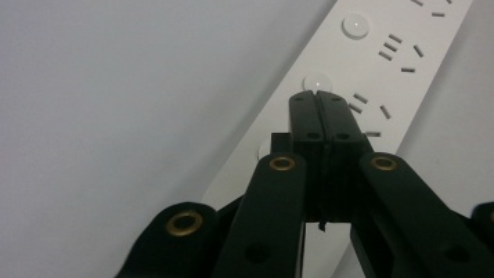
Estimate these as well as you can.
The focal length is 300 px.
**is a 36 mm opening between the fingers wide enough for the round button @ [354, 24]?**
Yep.

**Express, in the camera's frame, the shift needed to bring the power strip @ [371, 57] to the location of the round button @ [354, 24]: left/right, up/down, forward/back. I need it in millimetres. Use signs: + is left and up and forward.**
[8, 19, 3]

